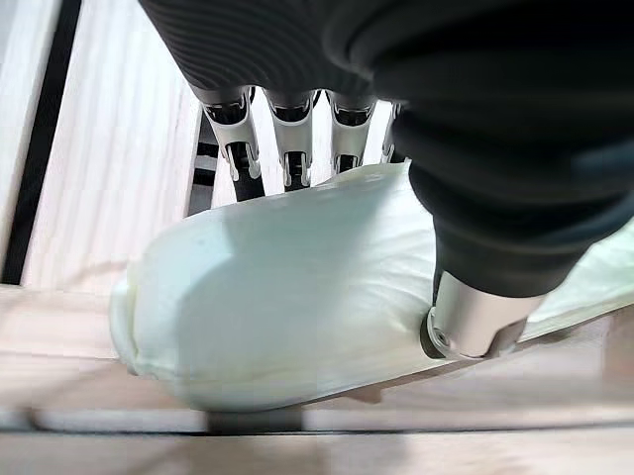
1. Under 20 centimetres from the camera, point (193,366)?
yes
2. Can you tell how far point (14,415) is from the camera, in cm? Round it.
9 centimetres
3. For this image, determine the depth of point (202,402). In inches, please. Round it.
4 inches
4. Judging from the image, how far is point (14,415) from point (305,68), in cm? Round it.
12 centimetres
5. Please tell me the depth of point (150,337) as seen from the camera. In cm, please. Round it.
11 centimetres
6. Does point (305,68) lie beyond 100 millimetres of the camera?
no
